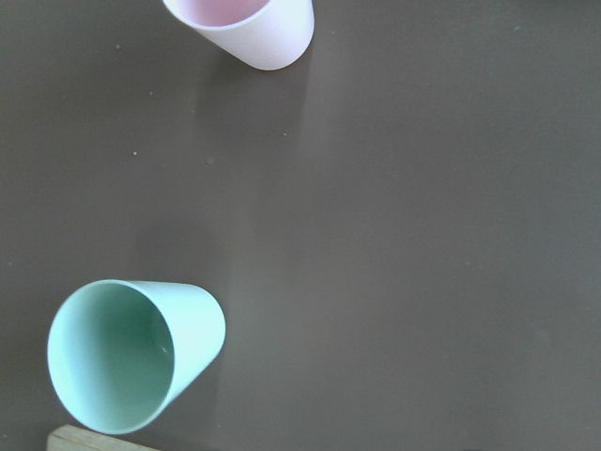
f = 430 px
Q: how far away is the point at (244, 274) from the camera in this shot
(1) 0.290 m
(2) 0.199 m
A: 1
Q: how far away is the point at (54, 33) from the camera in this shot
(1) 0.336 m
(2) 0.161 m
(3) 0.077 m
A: 1
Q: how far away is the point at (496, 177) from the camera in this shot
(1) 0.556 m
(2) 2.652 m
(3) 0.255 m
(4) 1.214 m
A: 3
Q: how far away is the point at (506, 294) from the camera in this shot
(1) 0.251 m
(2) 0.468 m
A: 1
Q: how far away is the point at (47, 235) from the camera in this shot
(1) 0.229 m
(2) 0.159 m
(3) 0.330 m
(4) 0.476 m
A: 3
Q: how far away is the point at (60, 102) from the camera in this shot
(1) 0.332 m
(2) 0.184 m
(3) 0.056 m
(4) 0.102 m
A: 1
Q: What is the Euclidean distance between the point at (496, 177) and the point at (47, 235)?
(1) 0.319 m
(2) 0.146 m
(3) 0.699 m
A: 1
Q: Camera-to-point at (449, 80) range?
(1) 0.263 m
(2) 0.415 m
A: 1
